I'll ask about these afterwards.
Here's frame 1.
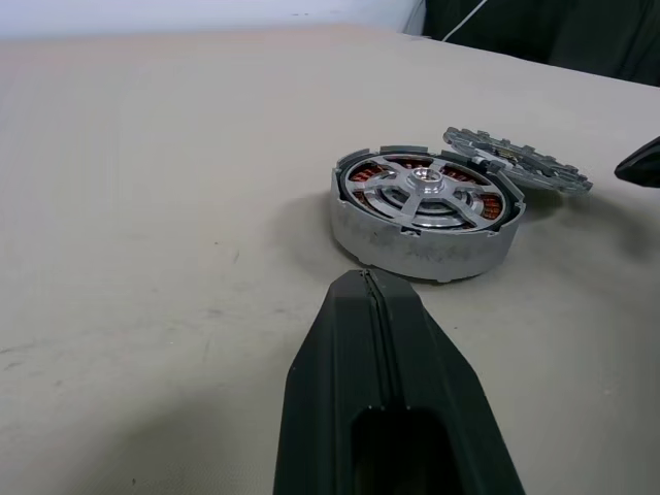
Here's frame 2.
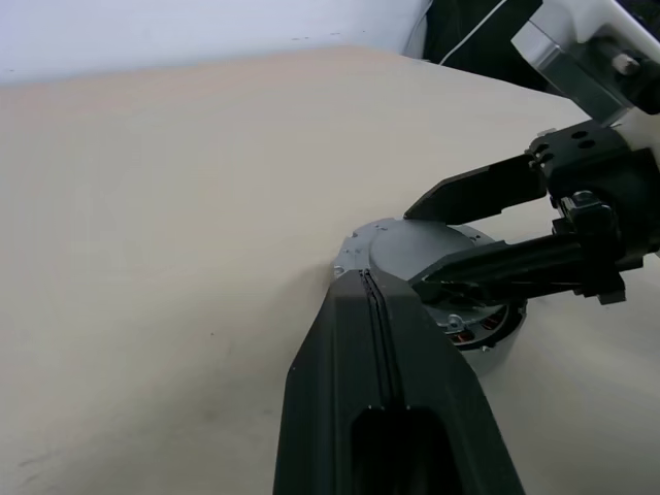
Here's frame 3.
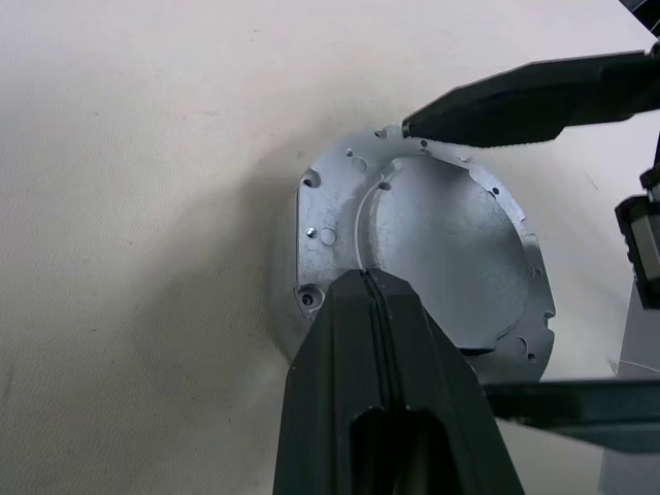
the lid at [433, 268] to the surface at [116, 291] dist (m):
0.083
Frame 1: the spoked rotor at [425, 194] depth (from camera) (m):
0.188
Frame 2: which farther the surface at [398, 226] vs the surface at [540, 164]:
surface at [398, 226]
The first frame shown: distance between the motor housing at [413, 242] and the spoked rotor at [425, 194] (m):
0.035
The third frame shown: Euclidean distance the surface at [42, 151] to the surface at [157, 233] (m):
0.036
